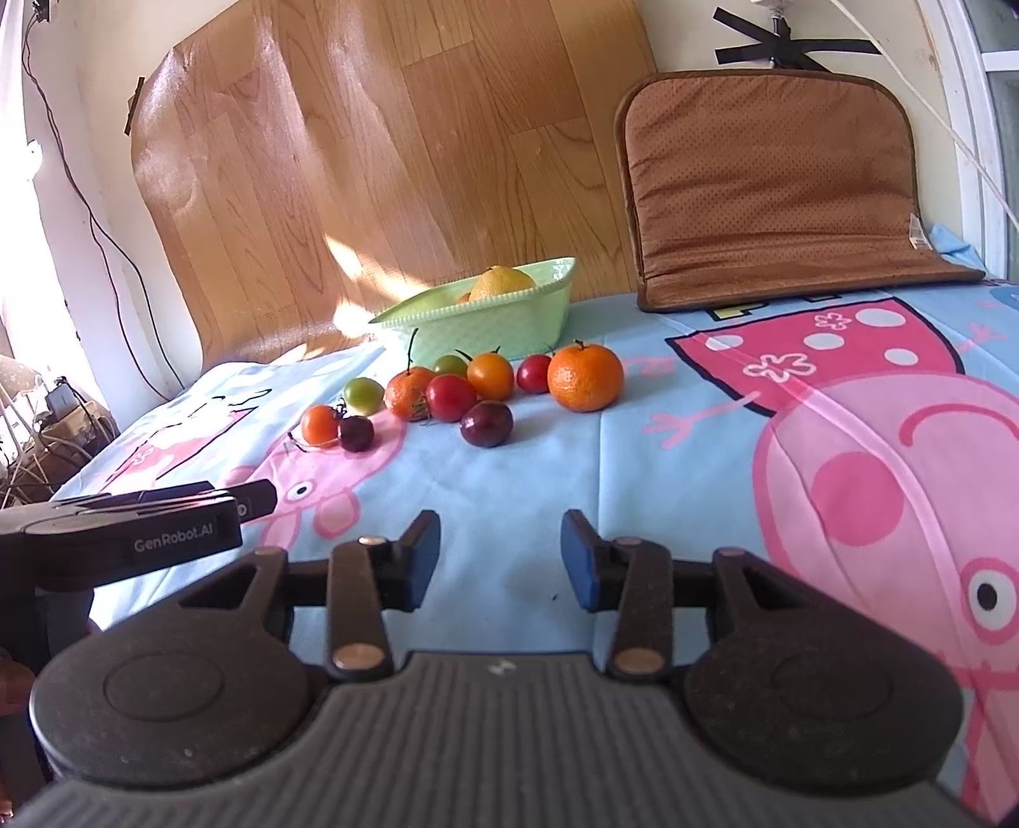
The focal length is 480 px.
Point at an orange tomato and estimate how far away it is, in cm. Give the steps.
Location: (320, 425)
Edge pixels: (319, 405), (319, 447)
Size in pixels = 447 - 405 = 42 px
Physical size: about 2.9 cm
Depth = focal length * physical size / size in pixels = 480 * 2.9 / 42 = 33.1 cm
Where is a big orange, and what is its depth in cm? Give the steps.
Location: (584, 378)
Edge pixels: (546, 377), (624, 377)
Size in pixels = 624 - 546 = 78 px
Physical size: about 4.3 cm
Depth = focal length * physical size / size in pixels = 480 * 4.3 / 78 = 26.5 cm
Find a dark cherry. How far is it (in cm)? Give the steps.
Location: (486, 424)
Edge pixels: (459, 425), (513, 425)
Size in pixels = 513 - 459 = 54 px
Physical size: about 2.9 cm
Depth = focal length * physical size / size in pixels = 480 * 2.9 / 54 = 25.8 cm
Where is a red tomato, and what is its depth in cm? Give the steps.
Location: (451, 397)
Edge pixels: (430, 415), (466, 380)
Size in pixels = sqrt((466 - 430)^2 + (415 - 380)^2) = 50 px
Physical size: about 3.1 cm
Depth = focal length * physical size / size in pixels = 480 * 3.1 / 50 = 29.8 cm
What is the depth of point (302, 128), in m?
0.497
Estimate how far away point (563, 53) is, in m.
0.391
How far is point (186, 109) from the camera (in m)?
0.489
